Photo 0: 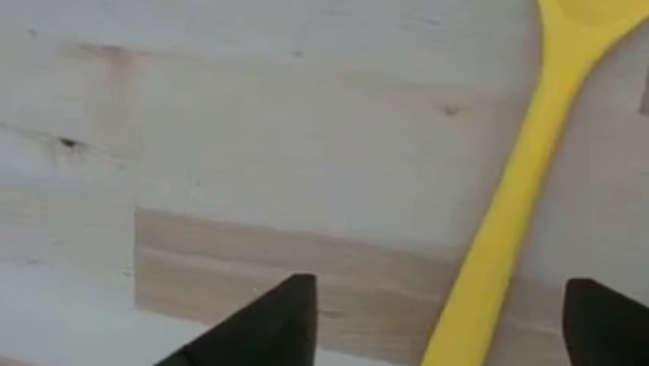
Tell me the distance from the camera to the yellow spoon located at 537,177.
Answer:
It's roughly 16.6 cm from the lens.
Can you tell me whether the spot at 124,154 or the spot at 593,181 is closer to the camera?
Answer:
The spot at 593,181 is the nearer one.
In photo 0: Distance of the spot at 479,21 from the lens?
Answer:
About 16.9 cm.
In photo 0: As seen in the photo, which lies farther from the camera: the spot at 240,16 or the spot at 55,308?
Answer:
The farther one is the spot at 55,308.
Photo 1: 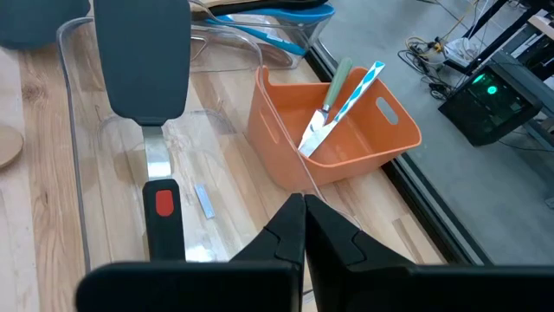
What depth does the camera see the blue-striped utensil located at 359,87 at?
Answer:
The camera is 38.7 cm from the blue-striped utensil located at 359,87.
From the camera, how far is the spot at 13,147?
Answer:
It's roughly 24.5 cm from the lens.
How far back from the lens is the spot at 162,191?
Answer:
Roughly 21.5 cm from the viewpoint.
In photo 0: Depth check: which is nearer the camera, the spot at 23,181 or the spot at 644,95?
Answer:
The spot at 644,95 is nearer the lens.
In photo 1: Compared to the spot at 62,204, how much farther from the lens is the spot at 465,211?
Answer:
Around 161.6 cm, I think.
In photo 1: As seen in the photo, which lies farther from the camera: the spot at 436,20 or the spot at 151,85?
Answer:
That's the spot at 436,20.
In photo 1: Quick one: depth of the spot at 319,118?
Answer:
It's 37.8 cm away.
